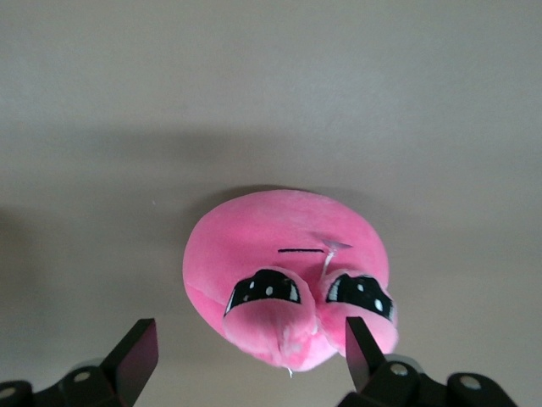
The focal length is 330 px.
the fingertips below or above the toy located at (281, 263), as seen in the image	below
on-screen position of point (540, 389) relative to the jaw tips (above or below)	below
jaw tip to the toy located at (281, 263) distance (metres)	0.074
